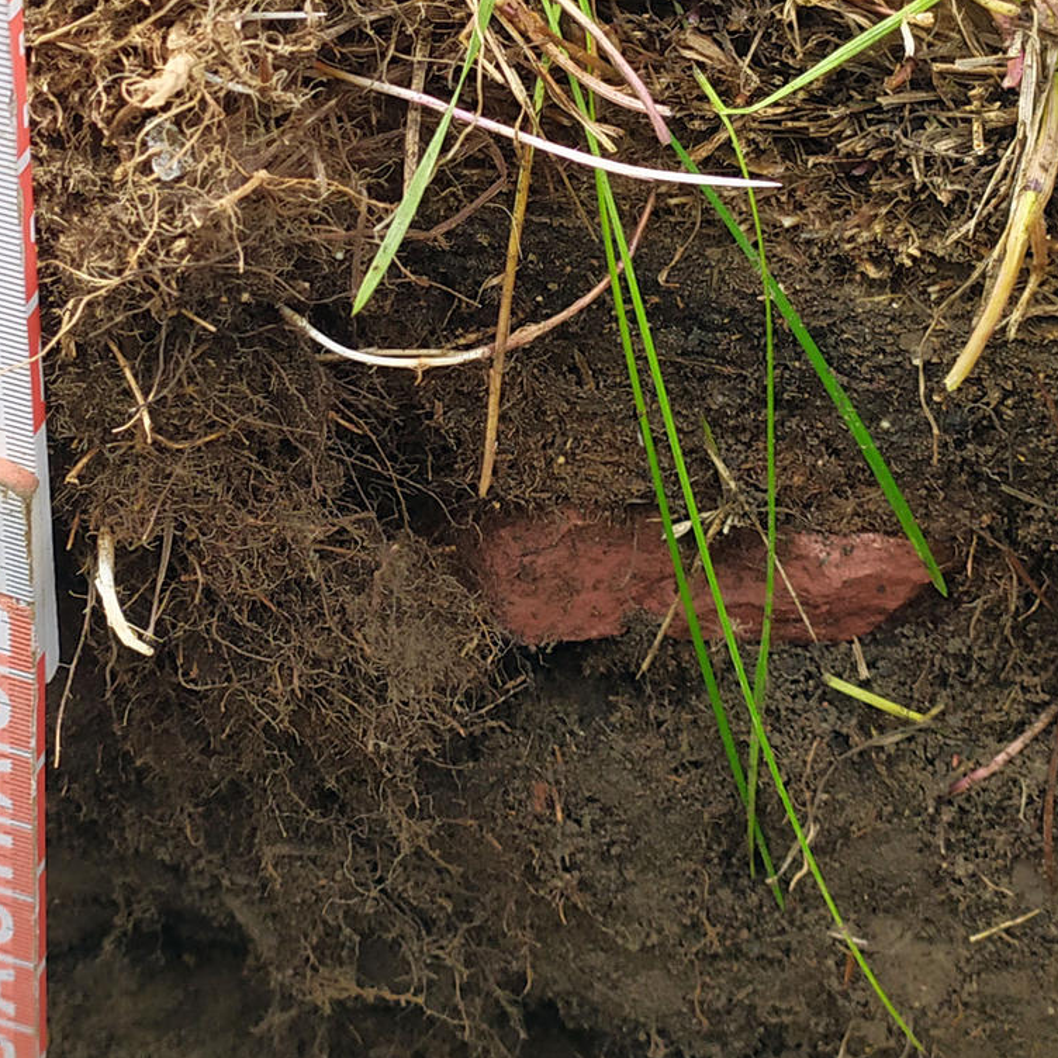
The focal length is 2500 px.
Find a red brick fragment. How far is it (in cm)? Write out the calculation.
Position in the image: (643, 584)
Endpoints: (474, 570), (925, 588)
Span in the image = √((925 - 474)² + (588 - 570)²) = 451 px
Physical span ≈ 7.5 cm
Depth = focal length × physical span / span in the image = 2500 × 7.5 / 451 = 41.6 cm
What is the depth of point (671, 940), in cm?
43.7
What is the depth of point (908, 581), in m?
0.41
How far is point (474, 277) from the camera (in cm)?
39.2
